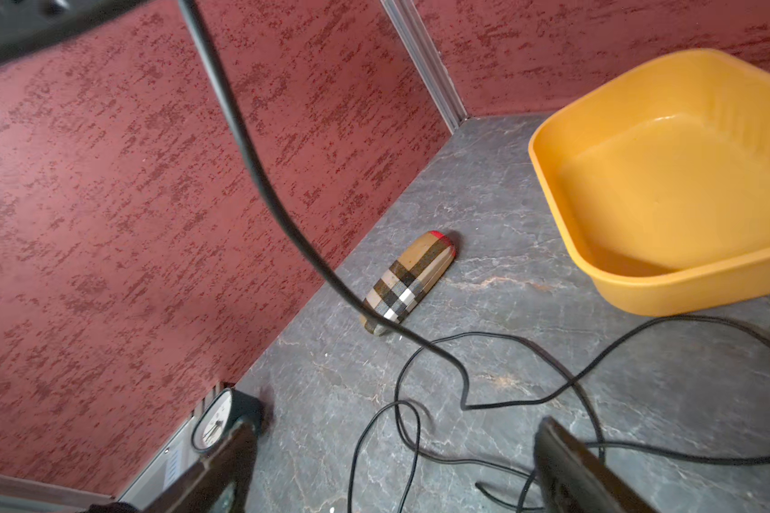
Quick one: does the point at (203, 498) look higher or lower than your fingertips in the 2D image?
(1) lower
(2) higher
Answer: (1) lower
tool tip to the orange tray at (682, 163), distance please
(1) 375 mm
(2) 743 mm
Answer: (1) 375 mm
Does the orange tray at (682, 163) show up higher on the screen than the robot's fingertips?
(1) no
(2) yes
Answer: (2) yes
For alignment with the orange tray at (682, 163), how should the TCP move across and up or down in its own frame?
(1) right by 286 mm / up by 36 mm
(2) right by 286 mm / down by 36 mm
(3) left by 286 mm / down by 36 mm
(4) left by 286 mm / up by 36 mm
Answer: (1) right by 286 mm / up by 36 mm
